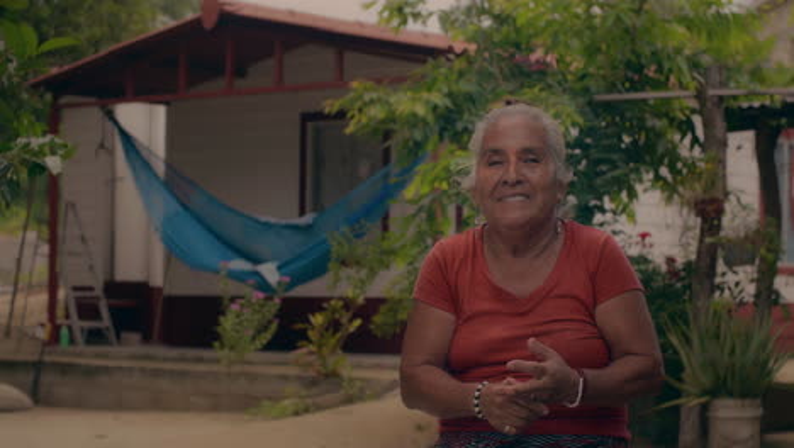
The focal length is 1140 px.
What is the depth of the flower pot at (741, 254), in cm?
641.0
